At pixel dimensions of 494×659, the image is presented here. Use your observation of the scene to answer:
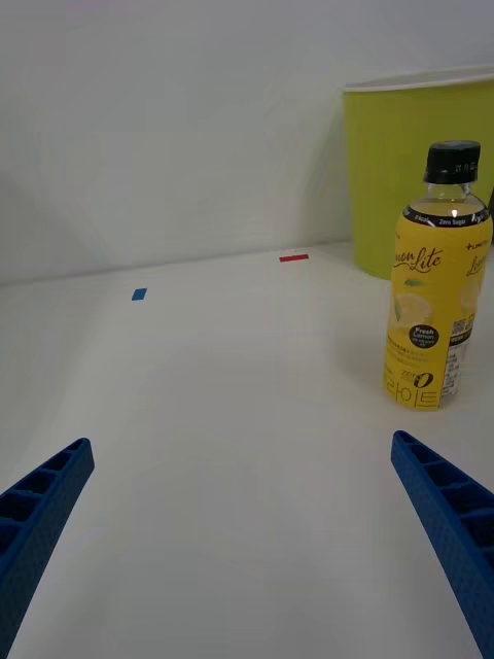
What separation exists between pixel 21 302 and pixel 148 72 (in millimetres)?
390

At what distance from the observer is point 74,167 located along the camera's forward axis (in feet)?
1.96

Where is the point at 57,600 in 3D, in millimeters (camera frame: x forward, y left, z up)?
(244, 115, -164)

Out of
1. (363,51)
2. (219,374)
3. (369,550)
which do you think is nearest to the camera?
(369,550)

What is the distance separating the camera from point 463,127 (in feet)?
1.34

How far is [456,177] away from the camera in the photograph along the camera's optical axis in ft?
0.83

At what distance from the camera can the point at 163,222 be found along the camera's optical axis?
0.65 meters

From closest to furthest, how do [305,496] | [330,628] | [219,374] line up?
[330,628], [305,496], [219,374]

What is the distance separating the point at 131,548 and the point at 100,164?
529mm

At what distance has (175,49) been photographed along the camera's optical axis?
20.48 inches

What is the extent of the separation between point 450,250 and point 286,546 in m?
0.22

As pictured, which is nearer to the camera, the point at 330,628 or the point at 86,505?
the point at 330,628

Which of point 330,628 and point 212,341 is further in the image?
point 212,341

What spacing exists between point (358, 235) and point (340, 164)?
13.2 cm

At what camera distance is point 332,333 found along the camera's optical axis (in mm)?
463

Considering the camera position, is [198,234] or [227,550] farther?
[198,234]

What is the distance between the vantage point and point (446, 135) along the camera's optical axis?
1.364 feet

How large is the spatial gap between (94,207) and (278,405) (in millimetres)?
455

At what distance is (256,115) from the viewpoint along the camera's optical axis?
0.57 metres

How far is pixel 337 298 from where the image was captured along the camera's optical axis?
0.53 metres

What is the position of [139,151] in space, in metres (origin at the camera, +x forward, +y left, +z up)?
(0.588, 0.155, 0.263)

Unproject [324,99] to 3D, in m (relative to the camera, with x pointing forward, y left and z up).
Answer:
(0.562, -0.111, 0.325)

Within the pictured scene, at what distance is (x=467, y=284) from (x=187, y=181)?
46.1 cm
